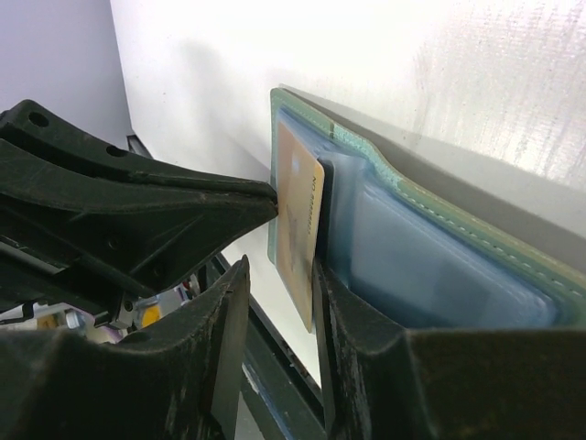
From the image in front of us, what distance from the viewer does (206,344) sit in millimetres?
76

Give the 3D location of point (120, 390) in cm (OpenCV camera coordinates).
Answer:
(-2.3, 2.2, 4.6)

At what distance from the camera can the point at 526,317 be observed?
8.1 centimetres

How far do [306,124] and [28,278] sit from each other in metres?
0.14

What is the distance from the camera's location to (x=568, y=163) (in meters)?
0.08

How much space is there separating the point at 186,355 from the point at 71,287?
5.40 inches

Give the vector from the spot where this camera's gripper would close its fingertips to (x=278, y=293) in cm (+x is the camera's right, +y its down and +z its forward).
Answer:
(-0.5, 2.7, 8.5)

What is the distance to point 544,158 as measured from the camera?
8.2 cm

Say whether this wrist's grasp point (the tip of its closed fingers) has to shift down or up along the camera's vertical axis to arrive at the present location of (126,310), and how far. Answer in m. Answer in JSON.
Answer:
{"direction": "down", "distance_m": 0.026}

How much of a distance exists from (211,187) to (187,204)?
0.058 ft

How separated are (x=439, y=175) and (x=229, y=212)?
0.337 ft

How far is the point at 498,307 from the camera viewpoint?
0.283 feet

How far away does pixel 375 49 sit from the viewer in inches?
4.60

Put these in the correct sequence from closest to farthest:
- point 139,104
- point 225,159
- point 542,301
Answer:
point 542,301 < point 225,159 < point 139,104

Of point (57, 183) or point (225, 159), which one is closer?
point (57, 183)

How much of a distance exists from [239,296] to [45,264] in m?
0.10

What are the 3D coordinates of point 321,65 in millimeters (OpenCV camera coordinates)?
(10, -62, 142)

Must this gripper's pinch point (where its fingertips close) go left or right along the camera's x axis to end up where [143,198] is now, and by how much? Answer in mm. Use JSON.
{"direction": "left", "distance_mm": 62}

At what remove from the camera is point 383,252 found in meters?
0.12

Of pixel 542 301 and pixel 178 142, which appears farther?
pixel 178 142

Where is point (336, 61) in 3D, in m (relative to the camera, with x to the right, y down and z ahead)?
(0.015, -0.060, 0.134)

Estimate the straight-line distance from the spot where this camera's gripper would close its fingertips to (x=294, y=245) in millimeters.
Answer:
27

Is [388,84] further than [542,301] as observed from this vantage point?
Yes

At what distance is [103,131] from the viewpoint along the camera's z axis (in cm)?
62.5

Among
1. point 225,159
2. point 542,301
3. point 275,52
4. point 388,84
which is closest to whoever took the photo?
point 542,301

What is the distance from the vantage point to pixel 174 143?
371 millimetres

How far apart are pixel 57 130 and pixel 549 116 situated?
184 mm
